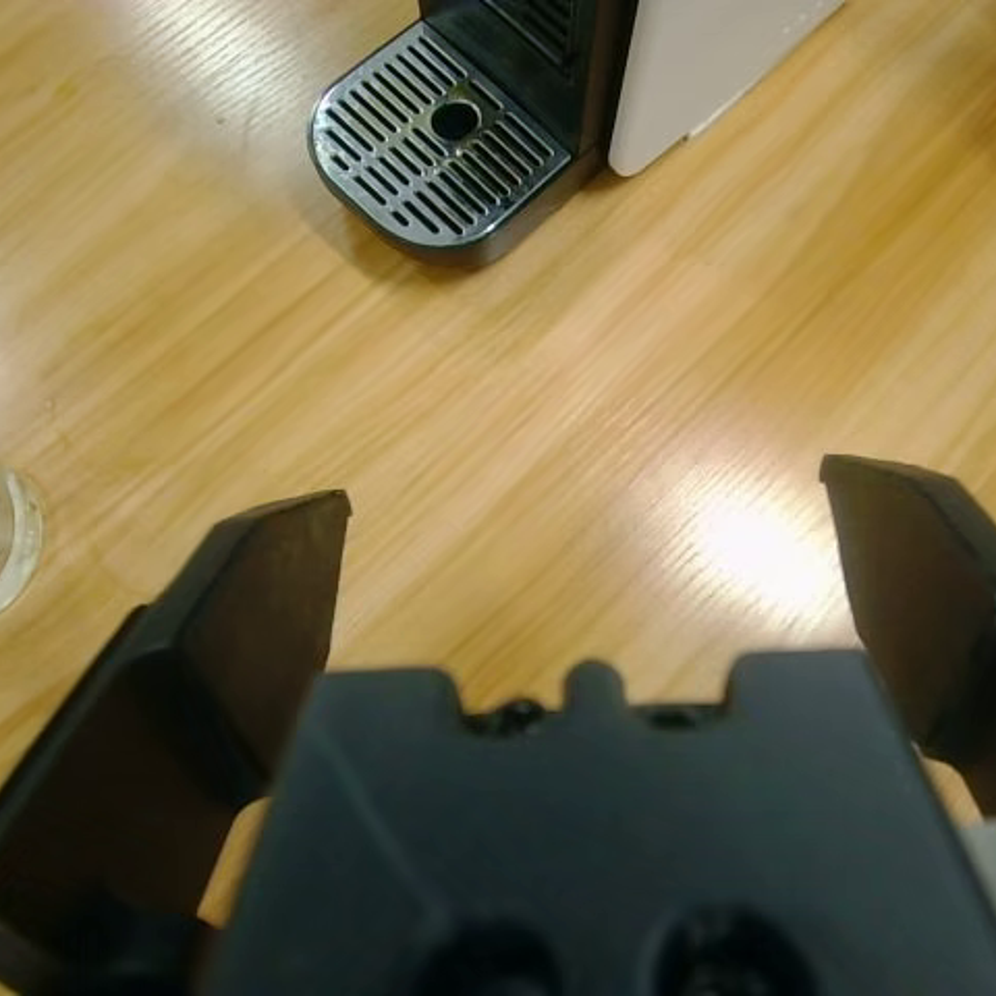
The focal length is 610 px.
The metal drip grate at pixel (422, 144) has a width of 8.1 cm.
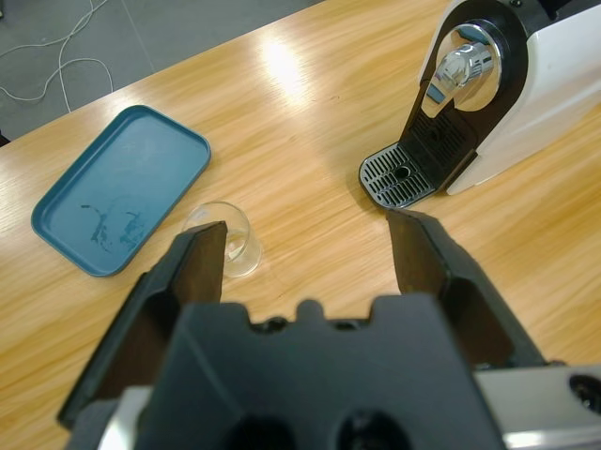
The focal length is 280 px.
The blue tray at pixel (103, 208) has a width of 24.0 cm.
